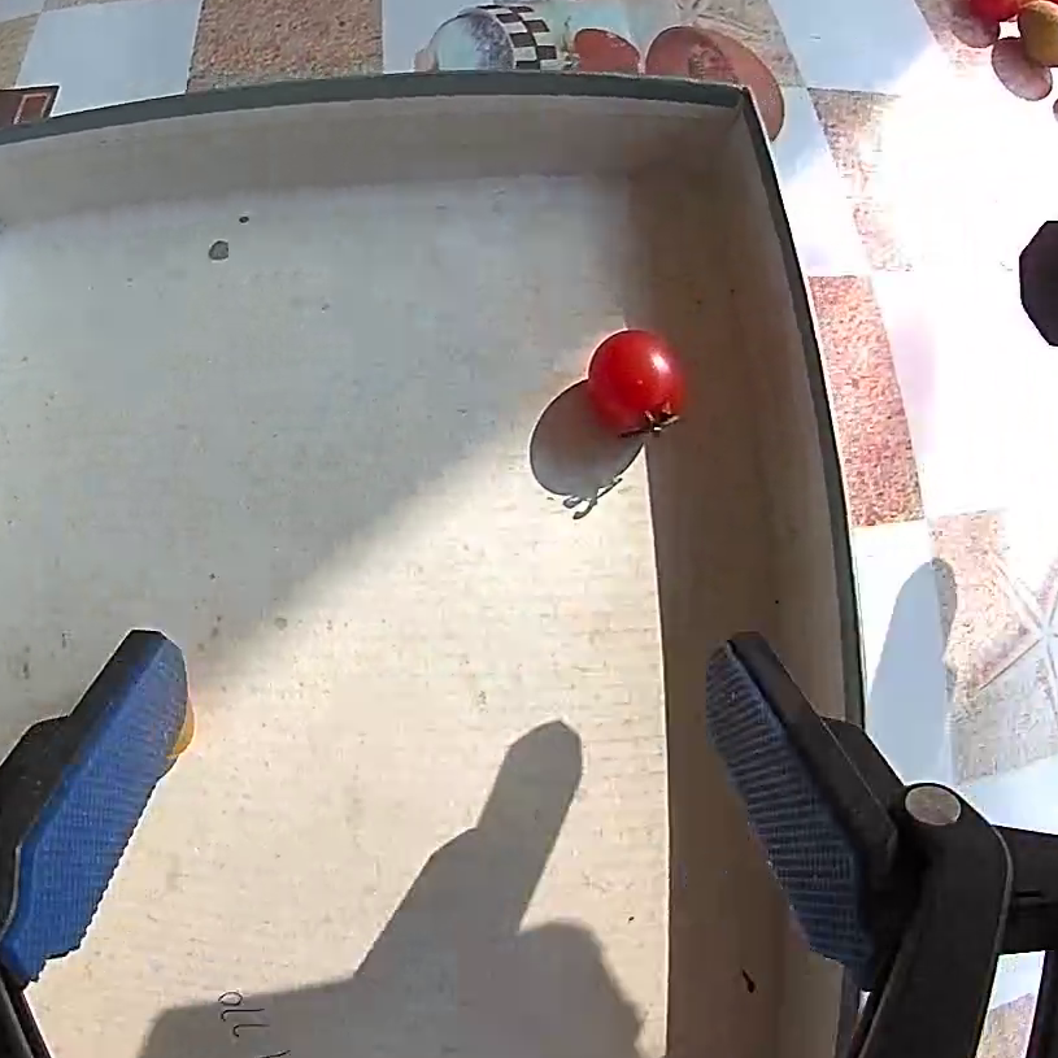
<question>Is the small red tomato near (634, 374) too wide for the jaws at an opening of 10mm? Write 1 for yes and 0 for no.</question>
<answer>1</answer>
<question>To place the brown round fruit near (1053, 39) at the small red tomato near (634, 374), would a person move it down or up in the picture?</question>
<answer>Down</answer>
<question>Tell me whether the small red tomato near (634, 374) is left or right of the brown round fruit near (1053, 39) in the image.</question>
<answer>Left</answer>
